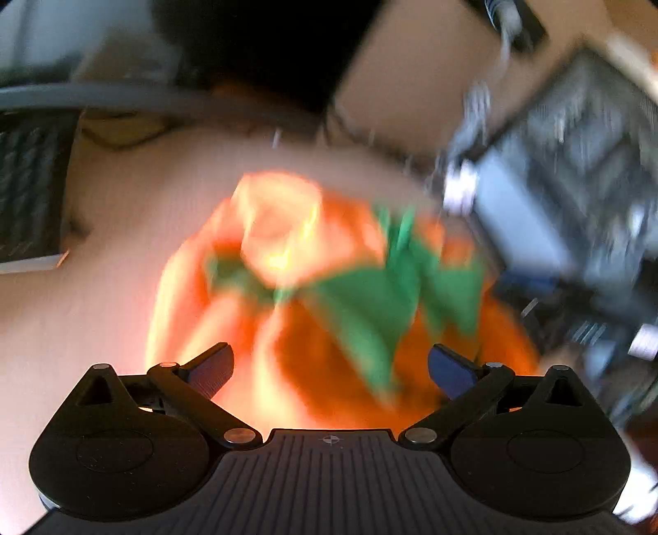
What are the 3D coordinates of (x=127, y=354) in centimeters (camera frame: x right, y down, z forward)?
(-11.4, 4.7, 14.1)

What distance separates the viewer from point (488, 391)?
74 millimetres

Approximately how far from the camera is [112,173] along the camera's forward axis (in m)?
0.193

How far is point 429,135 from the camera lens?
481 millimetres

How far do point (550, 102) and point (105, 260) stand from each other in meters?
0.581

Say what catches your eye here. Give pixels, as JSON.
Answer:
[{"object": "orange fleece garment", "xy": [288, 255]}]

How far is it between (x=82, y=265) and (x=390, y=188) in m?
0.335

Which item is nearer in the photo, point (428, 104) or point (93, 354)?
point (93, 354)

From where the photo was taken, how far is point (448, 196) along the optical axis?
0.448 m

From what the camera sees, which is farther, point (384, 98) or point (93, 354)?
point (384, 98)

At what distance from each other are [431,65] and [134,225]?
1.431ft

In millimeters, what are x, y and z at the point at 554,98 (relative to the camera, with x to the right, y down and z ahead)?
(349, -268, 328)

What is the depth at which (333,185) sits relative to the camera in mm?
315

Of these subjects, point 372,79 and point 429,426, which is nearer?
point 429,426

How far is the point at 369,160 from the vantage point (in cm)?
38.4

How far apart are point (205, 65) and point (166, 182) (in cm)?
10.2

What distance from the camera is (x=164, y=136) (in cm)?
24.1

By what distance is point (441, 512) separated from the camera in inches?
1.41
